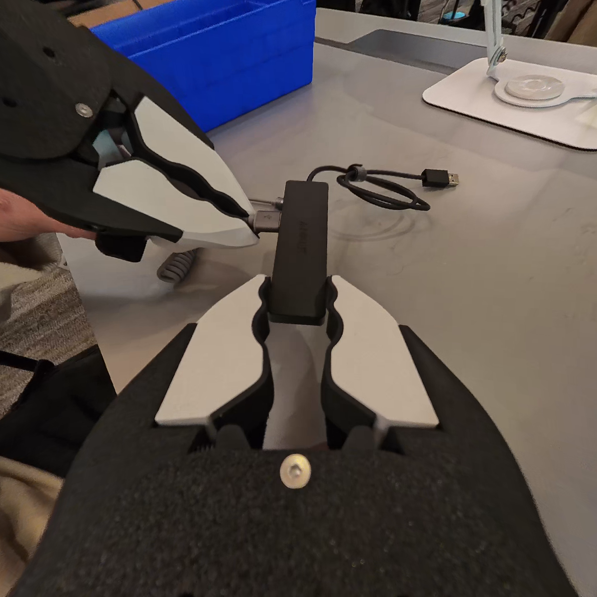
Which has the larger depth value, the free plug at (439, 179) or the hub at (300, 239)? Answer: free plug
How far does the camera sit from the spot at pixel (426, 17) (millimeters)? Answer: 2509
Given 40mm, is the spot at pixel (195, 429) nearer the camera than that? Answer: No.
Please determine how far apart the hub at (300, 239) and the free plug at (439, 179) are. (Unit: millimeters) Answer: 188
